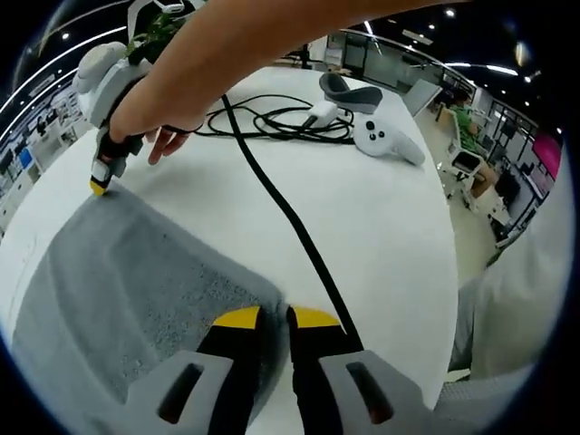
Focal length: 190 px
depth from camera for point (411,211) It's roughly 19.7 centimetres from the lens.
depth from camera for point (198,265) It's roughly 13.3 centimetres from the lens.
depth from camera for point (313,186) It's roughly 21.1 centimetres from the lens.
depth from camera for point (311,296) It's roughly 13.3 centimetres from the lens.
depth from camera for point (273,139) It's roughly 27.7 centimetres from the lens.
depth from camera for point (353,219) It's roughly 18.3 centimetres from the lens.
